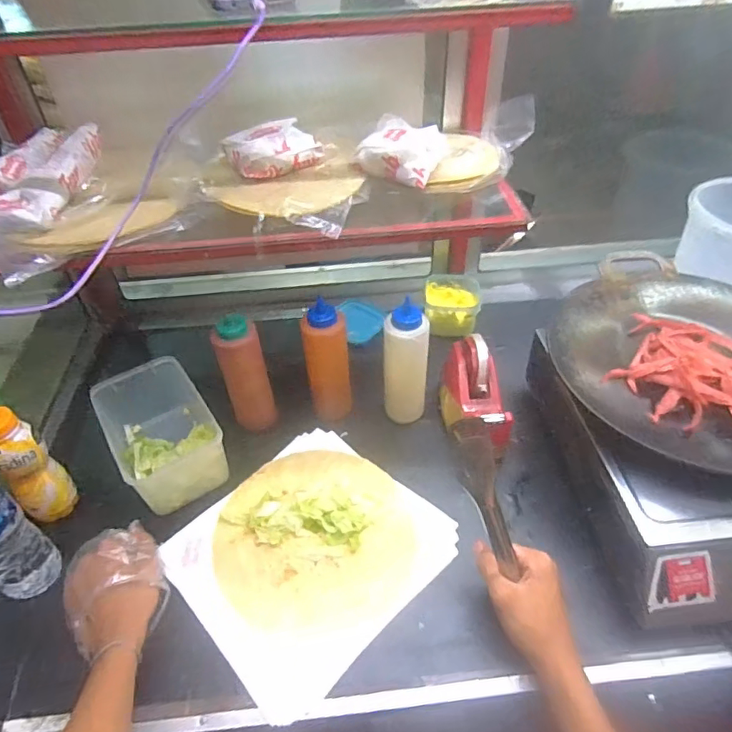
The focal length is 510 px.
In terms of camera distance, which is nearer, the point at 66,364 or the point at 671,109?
the point at 66,364

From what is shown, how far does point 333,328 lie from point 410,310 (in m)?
0.106

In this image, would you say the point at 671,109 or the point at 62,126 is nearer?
the point at 62,126

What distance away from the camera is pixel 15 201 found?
0.627m

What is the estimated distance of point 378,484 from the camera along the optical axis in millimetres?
682

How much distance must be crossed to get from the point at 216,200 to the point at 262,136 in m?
0.112

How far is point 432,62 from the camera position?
0.748 metres

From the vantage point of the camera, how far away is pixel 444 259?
0.972m

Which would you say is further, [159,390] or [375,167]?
[159,390]

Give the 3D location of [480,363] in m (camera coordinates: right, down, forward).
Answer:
(0.158, -0.003, 0.711)

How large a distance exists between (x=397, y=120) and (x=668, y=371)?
0.473 metres

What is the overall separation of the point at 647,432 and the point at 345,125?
63.9 centimetres

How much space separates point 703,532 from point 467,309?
544 mm

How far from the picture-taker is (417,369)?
71.1 centimetres

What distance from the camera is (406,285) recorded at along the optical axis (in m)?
1.007

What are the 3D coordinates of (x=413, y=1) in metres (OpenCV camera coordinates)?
(0.048, -0.372, 0.525)

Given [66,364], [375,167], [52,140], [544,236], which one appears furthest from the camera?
[544,236]

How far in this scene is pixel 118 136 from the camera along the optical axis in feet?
2.628

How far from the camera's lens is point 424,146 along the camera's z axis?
0.664 metres

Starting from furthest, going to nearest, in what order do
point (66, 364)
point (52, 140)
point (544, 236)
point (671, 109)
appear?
point (544, 236), point (671, 109), point (66, 364), point (52, 140)

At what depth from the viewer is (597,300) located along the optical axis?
2.327ft

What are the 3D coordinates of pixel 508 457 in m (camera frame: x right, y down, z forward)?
(0.206, 0.132, 0.745)

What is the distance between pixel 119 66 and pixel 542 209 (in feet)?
4.299
